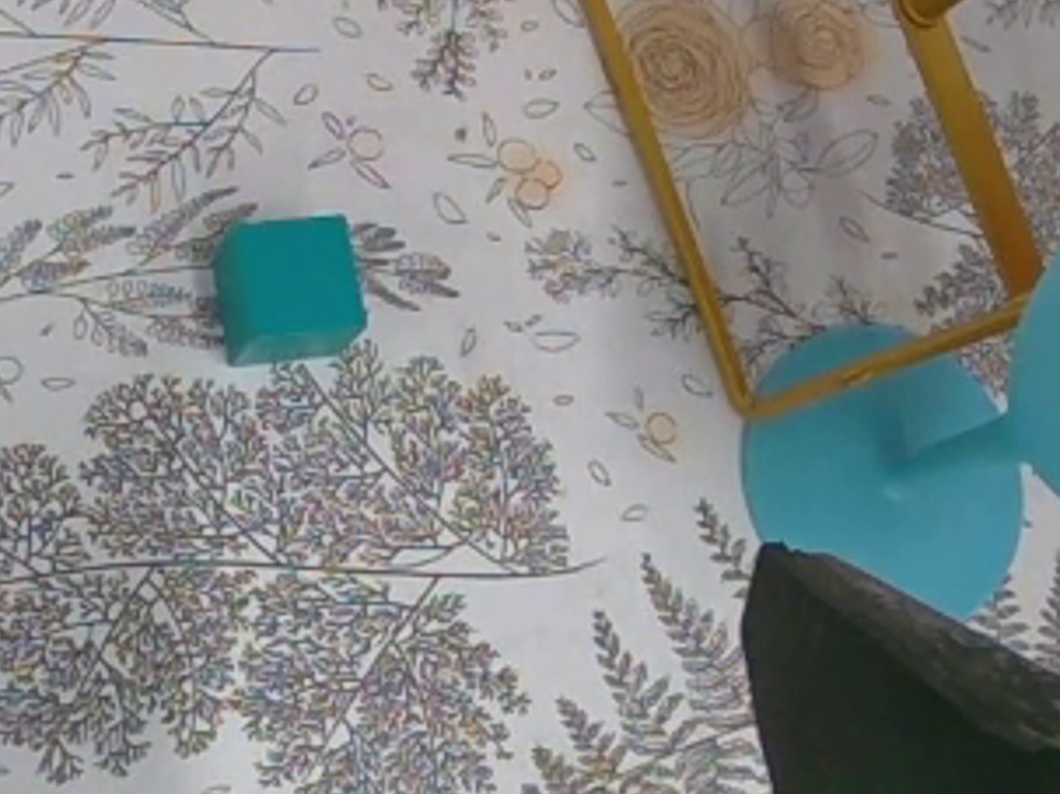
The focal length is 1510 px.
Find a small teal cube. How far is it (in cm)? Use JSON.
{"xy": [288, 295], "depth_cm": 30.8}
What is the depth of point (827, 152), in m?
0.378
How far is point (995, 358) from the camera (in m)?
0.375
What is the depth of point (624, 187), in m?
0.362
